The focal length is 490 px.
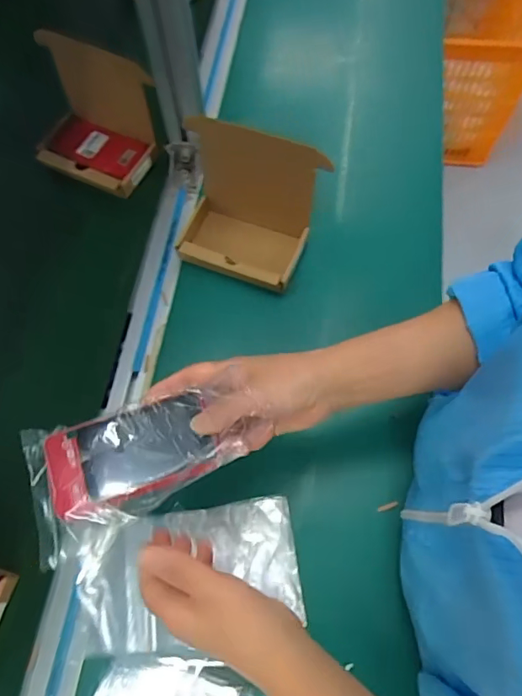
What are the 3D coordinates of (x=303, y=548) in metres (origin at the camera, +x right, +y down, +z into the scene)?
(0.039, 0.184, 0.449)

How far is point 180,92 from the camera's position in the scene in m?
0.544

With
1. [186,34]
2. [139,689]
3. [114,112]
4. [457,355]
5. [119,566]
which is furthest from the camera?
[114,112]

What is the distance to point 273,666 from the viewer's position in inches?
11.36

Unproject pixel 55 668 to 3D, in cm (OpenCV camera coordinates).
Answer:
(-17.5, 27.3, 41.8)

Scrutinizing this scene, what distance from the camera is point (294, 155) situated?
19.15 inches

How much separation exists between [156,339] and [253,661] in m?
0.331

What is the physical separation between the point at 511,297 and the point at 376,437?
18.8cm

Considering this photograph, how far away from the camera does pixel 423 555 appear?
323 mm

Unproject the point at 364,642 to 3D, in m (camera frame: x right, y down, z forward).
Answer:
(0.087, 0.248, 0.413)

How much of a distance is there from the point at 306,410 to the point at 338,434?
0.130 m

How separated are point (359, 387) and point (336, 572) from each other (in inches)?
7.50

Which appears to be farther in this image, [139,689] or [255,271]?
[255,271]

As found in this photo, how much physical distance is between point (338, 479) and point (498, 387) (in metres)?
0.235

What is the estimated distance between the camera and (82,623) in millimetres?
430

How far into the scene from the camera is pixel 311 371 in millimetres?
353

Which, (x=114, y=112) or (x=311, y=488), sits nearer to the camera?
(x=311, y=488)

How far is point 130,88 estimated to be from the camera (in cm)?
57.8

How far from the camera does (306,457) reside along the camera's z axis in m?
0.475

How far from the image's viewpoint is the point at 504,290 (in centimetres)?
35.0

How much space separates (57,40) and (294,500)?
1.898 feet

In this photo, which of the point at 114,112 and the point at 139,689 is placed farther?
the point at 114,112

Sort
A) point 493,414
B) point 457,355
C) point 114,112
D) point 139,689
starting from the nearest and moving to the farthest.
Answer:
point 493,414, point 457,355, point 139,689, point 114,112
